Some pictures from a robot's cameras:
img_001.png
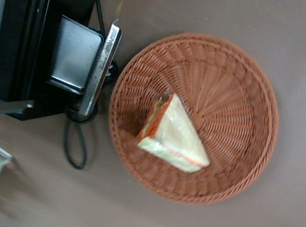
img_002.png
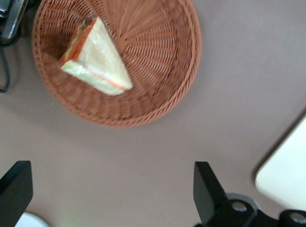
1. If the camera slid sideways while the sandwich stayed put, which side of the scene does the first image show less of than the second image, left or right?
Right.
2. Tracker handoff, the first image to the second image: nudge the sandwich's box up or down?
Up.
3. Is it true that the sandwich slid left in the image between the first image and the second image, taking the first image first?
Yes.
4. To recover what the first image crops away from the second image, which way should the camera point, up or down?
Down.
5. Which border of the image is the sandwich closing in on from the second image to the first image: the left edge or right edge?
Right edge.
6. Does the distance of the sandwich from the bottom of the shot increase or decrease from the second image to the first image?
Decrease.
